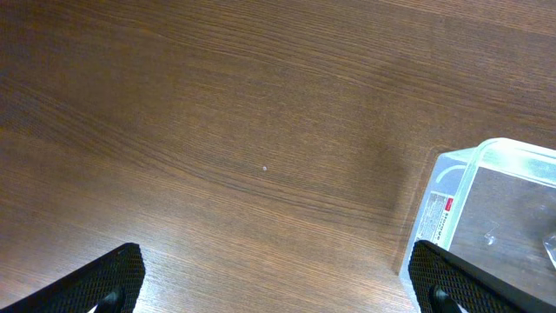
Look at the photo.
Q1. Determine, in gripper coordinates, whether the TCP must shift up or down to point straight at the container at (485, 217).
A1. In the gripper frame, pointing straight at the container at (485, 217) requires the gripper to move down.

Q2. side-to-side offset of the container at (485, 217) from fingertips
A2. The sideways correction needed to align the end effector with the container is 241 mm right.

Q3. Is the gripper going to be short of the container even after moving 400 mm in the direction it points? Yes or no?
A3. no

